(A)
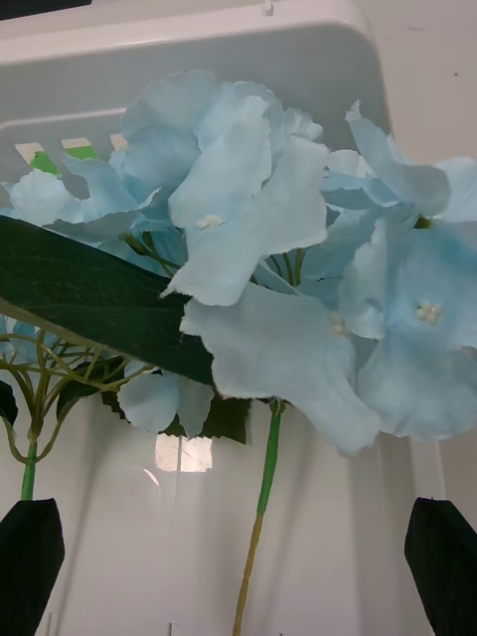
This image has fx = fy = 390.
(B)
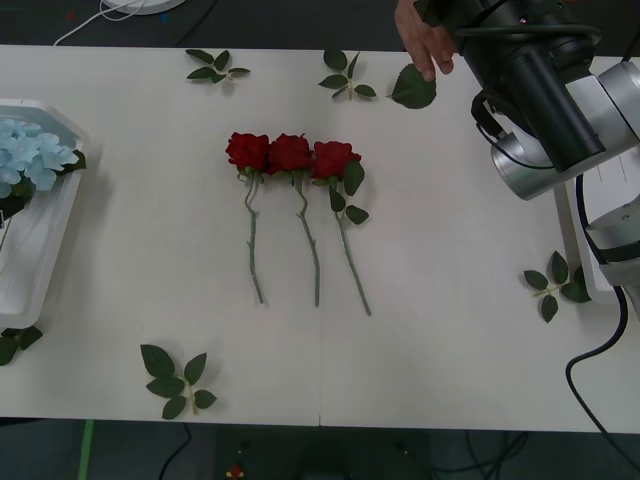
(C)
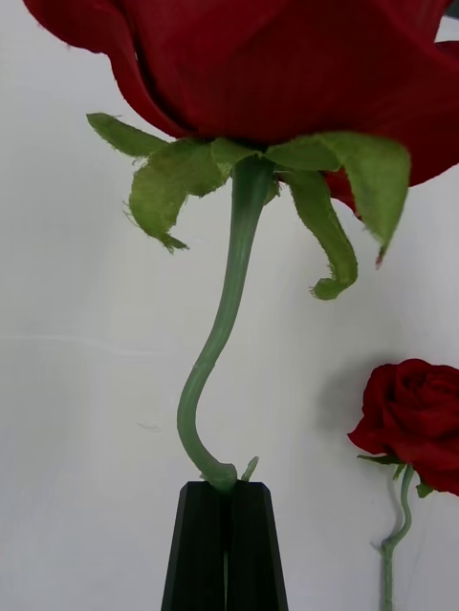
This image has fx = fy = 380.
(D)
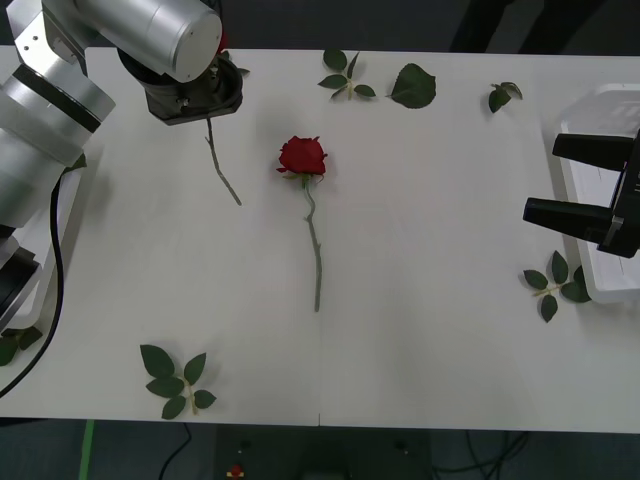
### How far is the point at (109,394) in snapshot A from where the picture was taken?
21.4 centimeters.

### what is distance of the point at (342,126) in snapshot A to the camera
17.4 centimeters.

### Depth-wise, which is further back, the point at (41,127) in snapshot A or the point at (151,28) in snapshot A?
The point at (41,127) in snapshot A.

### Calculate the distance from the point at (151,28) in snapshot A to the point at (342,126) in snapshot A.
8.8 centimeters.

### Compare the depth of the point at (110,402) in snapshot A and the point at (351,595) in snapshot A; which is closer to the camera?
The point at (351,595) in snapshot A.

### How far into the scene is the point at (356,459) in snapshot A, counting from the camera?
19.6 centimeters.

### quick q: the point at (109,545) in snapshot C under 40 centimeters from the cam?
Yes.

